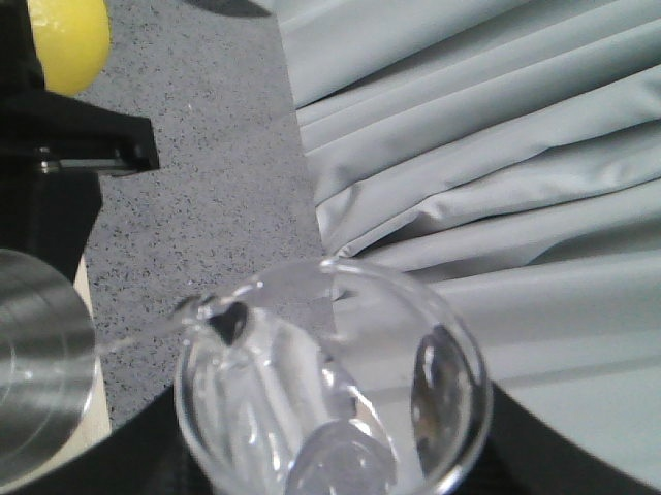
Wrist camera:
depth separation the spot at 235,264 to the spot at 604,362: 0.07 meters
depth separation the spot at 349,423 to the spot at 33,63: 0.03 meters
depth separation the spot at 102,433 to the plain pale grey pleated curtain seen at 496,144: 0.23 meters
depth separation the spot at 118,191 to the spot at 372,180: 0.24 meters
spatial distance the plain pale grey pleated curtain seen at 496,144 to the spot at 102,433: 0.40 meters
